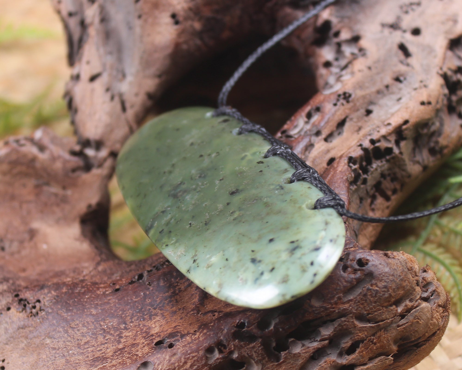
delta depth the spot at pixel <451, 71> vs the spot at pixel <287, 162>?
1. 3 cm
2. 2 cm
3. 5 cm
1
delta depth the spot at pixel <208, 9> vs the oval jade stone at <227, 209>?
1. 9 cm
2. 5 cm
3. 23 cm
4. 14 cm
2
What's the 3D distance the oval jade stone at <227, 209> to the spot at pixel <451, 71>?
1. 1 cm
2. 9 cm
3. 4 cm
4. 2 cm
2
